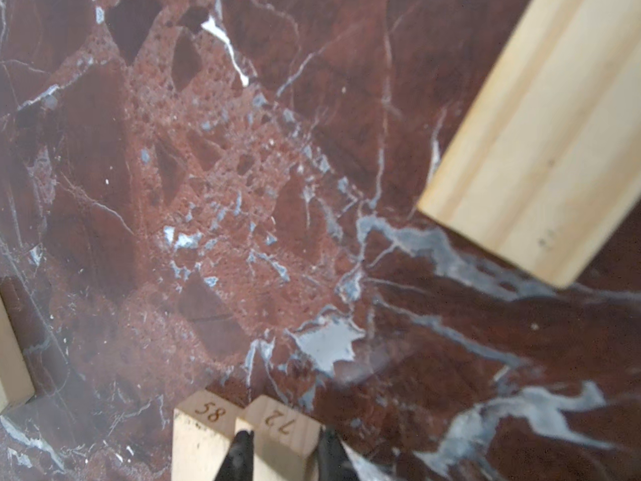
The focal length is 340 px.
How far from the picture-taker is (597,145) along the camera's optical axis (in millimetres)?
62

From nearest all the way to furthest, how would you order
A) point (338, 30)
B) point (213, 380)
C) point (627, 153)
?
point (627, 153)
point (338, 30)
point (213, 380)

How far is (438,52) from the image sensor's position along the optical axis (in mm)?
84

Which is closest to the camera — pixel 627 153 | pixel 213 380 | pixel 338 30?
pixel 627 153

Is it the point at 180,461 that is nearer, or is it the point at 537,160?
the point at 537,160

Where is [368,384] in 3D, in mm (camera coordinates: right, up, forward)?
(13, -38, 97)

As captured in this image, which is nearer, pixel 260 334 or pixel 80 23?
pixel 260 334

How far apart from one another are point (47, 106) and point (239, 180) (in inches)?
4.82

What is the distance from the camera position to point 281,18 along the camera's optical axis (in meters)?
0.099

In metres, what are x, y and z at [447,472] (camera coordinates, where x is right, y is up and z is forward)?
(0.032, -0.056, 0.090)

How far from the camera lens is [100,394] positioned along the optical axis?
155 millimetres

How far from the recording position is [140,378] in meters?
0.140

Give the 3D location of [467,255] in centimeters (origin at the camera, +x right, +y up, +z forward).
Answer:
(3.4, -0.3, 8.4)

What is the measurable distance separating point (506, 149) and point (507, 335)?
1.57 inches

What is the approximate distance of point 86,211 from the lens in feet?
0.482

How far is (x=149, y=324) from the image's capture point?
0.135 meters

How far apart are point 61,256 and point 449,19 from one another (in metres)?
0.187

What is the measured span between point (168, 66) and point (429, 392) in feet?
0.423

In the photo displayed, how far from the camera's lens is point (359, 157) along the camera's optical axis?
0.093m

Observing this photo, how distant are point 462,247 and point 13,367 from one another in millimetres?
248

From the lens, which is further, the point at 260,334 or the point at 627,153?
the point at 260,334

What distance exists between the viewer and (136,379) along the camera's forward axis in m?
0.142
